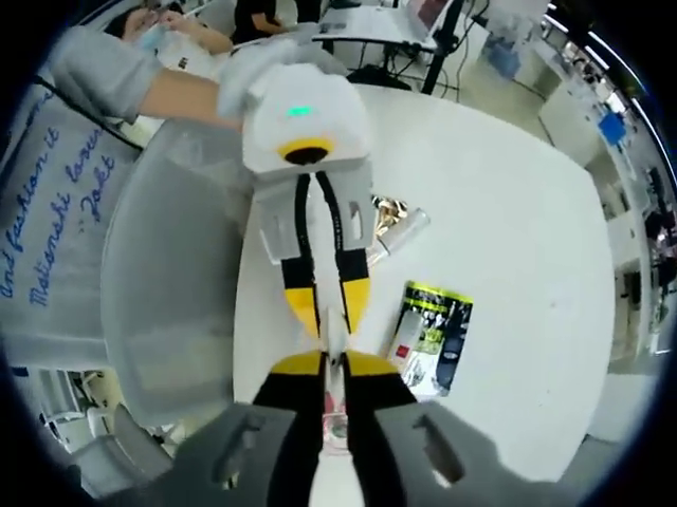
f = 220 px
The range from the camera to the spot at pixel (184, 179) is 0.234 meters.
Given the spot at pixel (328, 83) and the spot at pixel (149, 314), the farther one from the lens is the spot at pixel (149, 314).
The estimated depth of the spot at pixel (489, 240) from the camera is 0.313 meters.
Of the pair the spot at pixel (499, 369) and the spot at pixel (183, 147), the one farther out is the spot at pixel (499, 369).
